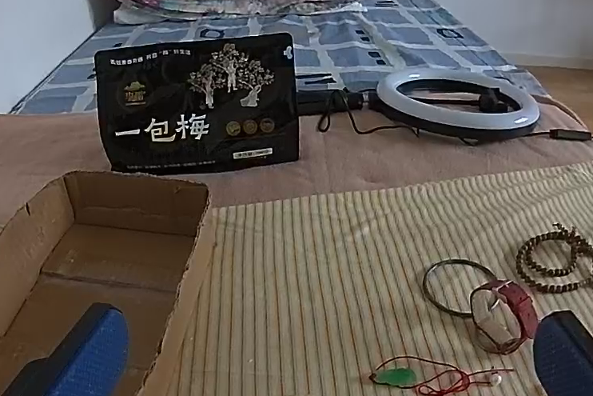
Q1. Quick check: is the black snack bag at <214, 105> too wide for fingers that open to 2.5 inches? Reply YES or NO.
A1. YES.

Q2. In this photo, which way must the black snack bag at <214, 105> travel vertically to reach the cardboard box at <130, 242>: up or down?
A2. down

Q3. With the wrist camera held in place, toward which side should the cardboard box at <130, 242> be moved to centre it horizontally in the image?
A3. right

